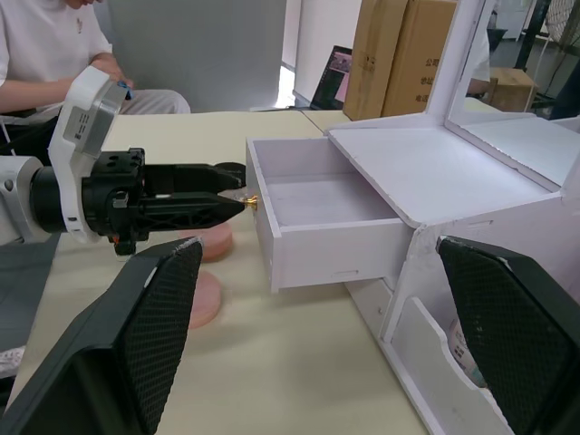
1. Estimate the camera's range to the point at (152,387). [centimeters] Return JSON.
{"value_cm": 6.9}
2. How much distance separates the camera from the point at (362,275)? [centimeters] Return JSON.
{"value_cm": 25.1}
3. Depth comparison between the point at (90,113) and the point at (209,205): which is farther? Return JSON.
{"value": "point at (209,205)"}
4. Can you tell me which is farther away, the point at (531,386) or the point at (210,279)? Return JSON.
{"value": "point at (210,279)"}
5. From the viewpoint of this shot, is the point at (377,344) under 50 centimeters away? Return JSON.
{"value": true}
